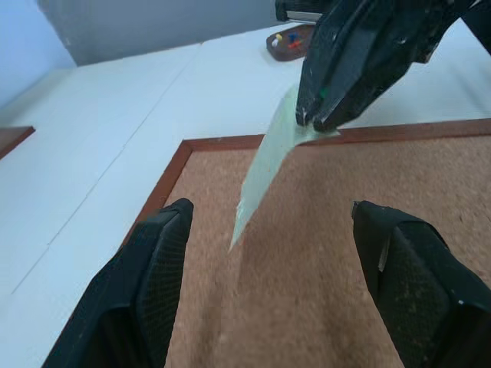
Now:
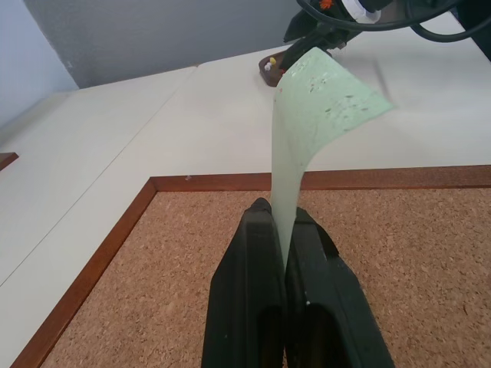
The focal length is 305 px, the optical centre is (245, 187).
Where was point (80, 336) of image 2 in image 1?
hidden
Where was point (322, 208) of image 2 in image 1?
[343, 157]
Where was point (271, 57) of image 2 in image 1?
[278, 34]
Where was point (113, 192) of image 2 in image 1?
[147, 155]
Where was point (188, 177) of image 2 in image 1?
[220, 138]
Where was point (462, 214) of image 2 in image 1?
[456, 155]
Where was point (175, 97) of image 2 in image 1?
[186, 72]
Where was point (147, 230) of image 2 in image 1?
[190, 182]
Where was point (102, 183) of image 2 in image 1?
[133, 148]
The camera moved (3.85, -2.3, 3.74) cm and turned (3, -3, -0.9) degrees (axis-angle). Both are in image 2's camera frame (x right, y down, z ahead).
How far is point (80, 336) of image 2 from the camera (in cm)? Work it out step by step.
Match in image 1: hidden, so can't triangulate
Depth ~ 16.9 cm
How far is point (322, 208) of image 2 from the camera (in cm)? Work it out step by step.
Match in image 1: (343, 157)
Lens distortion: small
Corrected for the turn = (343, 157) rotated by (-3, 3, 0.9) degrees = (361, 174)
Disparity in x = 361 - 322 = 39 px
Pixels from centre = 361 - 245 = 116 px
Depth = (focal length * move right - pixels from centre * move ahead) / disparity = (305 * 3.85 - 116 * 3.74) / 39 = (1174.25 - 433.84) / 39 = 740.41 / 39 = 19.0 cm
